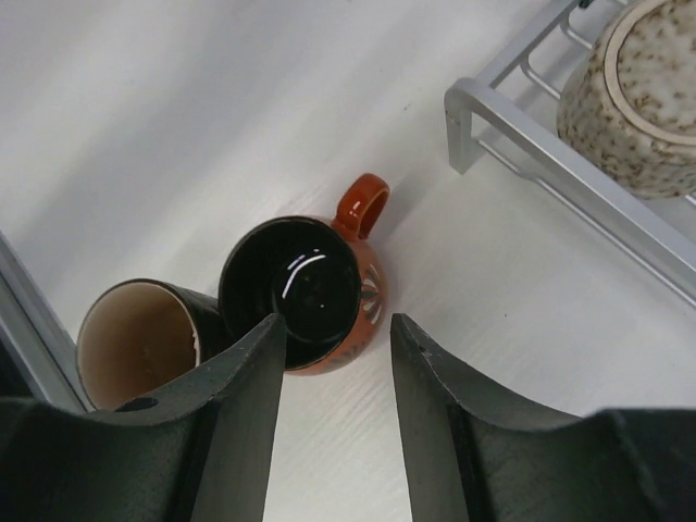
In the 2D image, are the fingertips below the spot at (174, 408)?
No.
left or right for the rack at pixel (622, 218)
Right.
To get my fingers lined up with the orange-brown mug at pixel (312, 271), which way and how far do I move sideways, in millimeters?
16mm to the left.
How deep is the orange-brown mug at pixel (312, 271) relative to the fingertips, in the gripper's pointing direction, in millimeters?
72mm.
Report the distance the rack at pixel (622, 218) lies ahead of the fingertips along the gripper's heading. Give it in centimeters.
1.6cm.
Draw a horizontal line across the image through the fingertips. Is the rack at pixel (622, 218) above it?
Yes.
